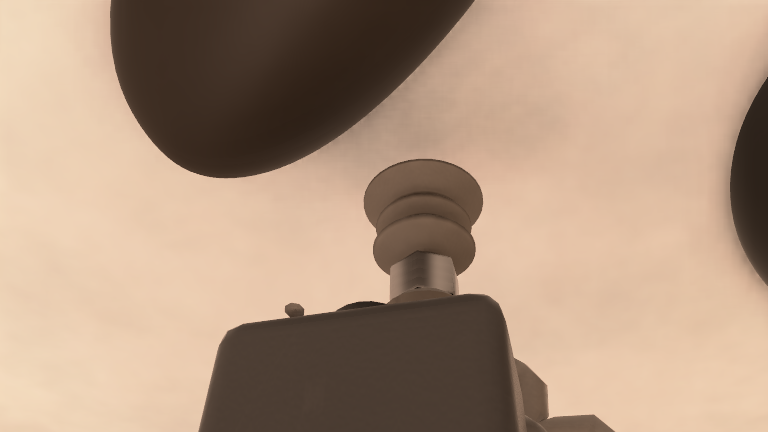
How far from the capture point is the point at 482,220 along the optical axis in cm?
17.8

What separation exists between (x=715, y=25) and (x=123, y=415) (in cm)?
25.4

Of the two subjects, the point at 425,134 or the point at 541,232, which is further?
the point at 541,232

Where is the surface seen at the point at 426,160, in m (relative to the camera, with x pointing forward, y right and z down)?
(0.126, 0.008, -0.011)

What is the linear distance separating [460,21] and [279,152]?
0.046 metres

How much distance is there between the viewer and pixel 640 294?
0.200 m

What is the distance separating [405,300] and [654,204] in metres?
0.093

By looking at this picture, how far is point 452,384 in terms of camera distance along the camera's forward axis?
0.059 meters

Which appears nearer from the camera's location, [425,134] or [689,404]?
[425,134]

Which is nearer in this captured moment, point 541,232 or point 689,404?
point 541,232

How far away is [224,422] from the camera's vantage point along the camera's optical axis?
63 millimetres

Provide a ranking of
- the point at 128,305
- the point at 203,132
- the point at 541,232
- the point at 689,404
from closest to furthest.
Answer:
the point at 203,132, the point at 541,232, the point at 128,305, the point at 689,404

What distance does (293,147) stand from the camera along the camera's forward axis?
133mm

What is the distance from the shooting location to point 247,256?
19.1cm

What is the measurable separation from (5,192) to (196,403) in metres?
0.121

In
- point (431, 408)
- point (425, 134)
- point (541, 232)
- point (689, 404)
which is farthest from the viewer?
point (689, 404)

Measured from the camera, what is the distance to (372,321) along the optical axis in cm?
6.7

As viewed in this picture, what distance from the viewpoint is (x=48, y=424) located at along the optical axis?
276mm

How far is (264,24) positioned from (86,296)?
0.462 ft

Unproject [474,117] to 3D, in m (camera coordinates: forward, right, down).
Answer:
(0.152, 0.021, -0.023)

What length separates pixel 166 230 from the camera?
184mm

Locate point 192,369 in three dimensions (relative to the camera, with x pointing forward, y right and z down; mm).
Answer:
(240, -71, 57)

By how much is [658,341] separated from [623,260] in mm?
48
